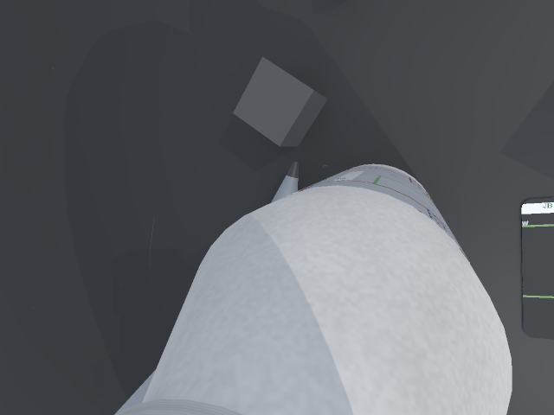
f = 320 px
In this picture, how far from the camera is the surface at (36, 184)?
21.0 centimetres
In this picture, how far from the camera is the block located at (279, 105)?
11.8 centimetres
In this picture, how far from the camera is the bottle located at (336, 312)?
2.9 centimetres
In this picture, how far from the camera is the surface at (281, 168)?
14.7 centimetres
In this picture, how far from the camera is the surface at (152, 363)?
20.0 centimetres
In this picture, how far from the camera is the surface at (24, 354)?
25.1 centimetres
